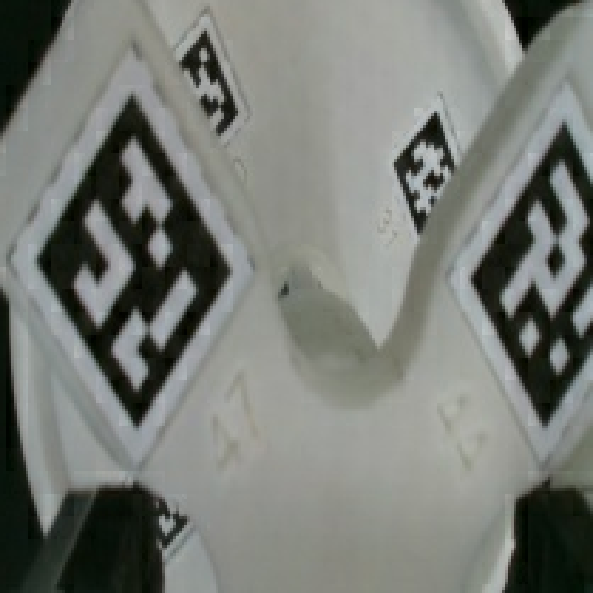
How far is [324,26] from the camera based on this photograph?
0.166m

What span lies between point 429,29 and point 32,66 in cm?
14.7

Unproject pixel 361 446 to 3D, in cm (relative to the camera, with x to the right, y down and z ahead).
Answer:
(0.9, 1.2, 6.3)

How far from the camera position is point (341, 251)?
6.99 inches

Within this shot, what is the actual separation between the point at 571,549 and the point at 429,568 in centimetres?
2.2

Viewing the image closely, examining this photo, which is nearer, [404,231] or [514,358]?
[514,358]

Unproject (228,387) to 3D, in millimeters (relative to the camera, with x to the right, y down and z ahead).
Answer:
(-9, 7, 61)

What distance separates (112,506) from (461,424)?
0.055 meters

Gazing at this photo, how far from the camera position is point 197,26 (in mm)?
164

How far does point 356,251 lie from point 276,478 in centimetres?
12.0

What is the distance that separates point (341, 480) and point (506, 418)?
23 millimetres

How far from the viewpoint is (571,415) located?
6.2 centimetres

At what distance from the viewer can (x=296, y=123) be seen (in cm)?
17.1

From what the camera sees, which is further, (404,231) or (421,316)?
(404,231)

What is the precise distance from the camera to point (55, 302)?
56mm

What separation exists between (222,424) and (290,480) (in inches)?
0.42

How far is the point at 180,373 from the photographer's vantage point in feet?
0.194

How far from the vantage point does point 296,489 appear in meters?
0.064

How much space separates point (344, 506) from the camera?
0.212ft

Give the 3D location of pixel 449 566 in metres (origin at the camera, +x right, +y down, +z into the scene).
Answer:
(0.023, 0.022, 0.066)

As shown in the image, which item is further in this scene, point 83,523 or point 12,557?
point 12,557
